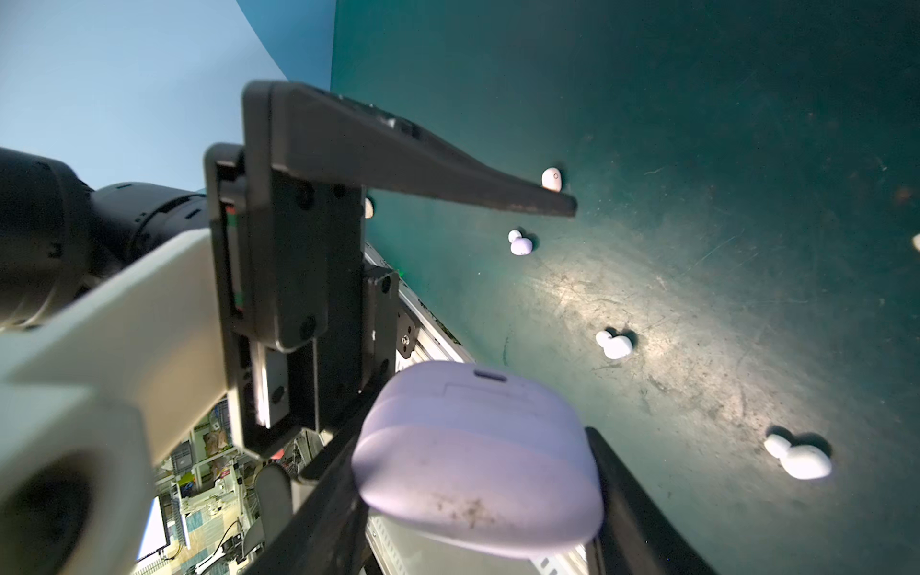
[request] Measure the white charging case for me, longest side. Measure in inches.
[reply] close to 2.1 in
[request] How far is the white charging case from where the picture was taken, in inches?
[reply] The white charging case sits about 2.6 in away.
